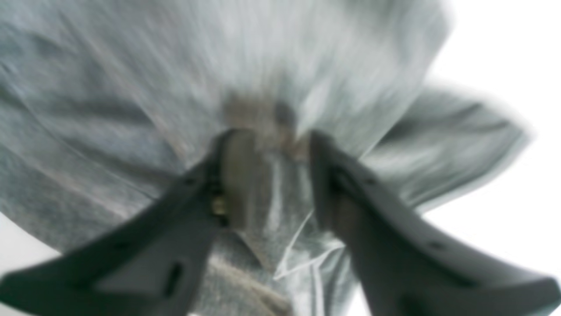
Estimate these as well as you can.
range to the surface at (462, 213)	160 mm.
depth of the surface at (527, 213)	163 mm.
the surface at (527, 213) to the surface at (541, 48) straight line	108 mm.
